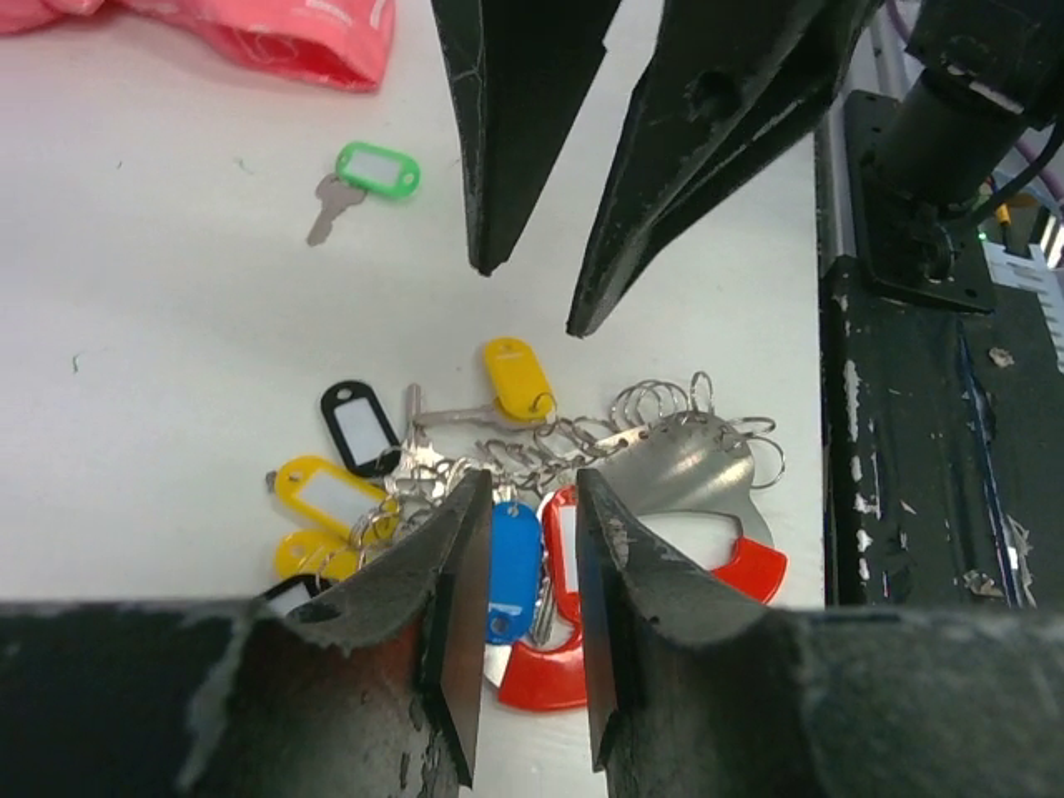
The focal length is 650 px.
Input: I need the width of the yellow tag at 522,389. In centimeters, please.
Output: Looks like 2.2 centimeters.
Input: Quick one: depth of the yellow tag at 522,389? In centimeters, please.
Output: Depth: 26.7 centimeters.
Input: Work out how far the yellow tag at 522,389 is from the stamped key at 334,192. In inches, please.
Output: Around 6.1 inches, point to point.
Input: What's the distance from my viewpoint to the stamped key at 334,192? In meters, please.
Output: Somewhere near 0.330 meters.
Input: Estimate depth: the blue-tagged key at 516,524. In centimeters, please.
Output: Roughly 22.8 centimeters.
